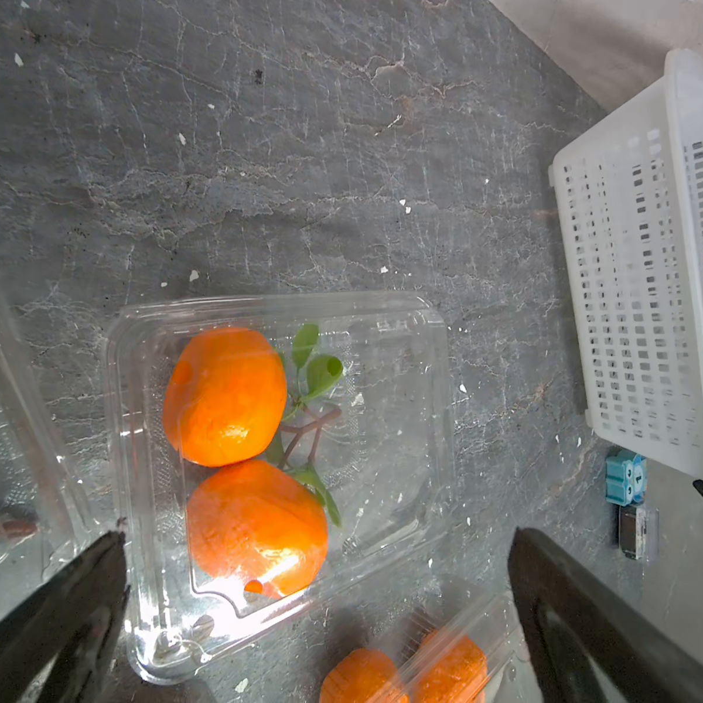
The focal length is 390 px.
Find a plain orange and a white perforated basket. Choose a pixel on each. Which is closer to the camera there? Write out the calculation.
Plain orange: at (227, 389), depth ≈ 16.5 cm
White perforated basket: at (648, 177), depth ≈ 33.3 cm
Comparison: 16.5 < 33.3
Closer: plain orange
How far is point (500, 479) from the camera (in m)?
0.358
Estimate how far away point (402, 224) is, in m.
0.299
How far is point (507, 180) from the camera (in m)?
0.372
